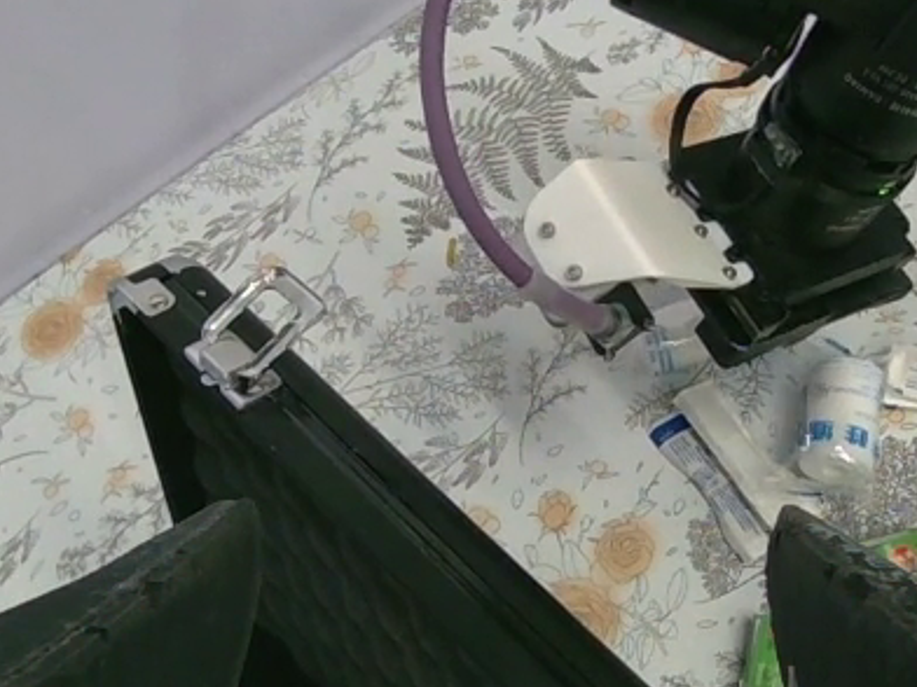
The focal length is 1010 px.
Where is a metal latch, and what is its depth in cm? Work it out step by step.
Position in the image: (221, 356)
Edge pixels: (209, 384), (307, 287)
Span in the image = √((307 − 209)² + (384 − 287)²) = 138 px
True span ≈ 3.9 cm
Depth = focal length × true span ÷ span in the image = 1010 × 3.9 ÷ 138 = 28.5 cm
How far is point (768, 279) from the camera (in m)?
0.37
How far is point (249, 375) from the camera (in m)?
0.28
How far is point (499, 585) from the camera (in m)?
0.26
